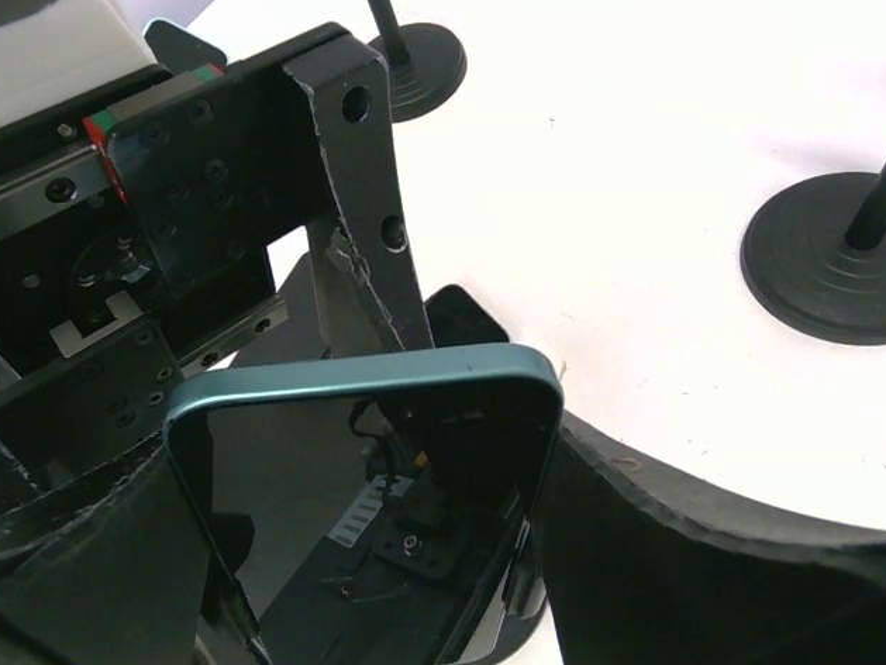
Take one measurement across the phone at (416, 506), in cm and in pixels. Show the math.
True size ~ 6.7 cm
Edge pixels: (207, 528), (536, 495)
Size in pixels = sqrt((536 - 207)**2 + (528 - 495)**2) = 331 px
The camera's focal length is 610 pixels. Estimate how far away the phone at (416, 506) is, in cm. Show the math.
Depth = focal length * true size / size in pixels = 610 * 6.7 / 331 = 12.3 cm
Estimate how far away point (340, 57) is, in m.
0.135
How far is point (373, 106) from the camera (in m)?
0.140
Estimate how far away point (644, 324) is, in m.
0.381
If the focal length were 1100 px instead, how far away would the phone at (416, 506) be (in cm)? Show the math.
Depth = focal length * true size / size in pixels = 1100 * 6.7 / 331 = 22.3 cm
